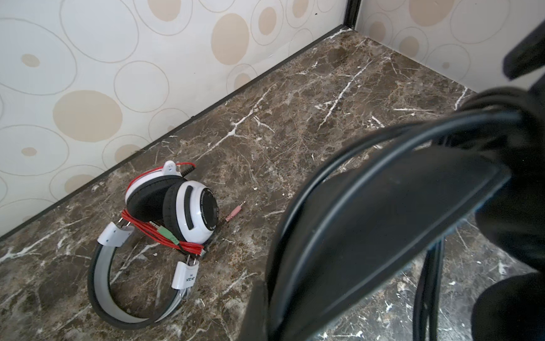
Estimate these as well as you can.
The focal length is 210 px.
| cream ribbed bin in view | no |
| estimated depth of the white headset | 30.2 cm |
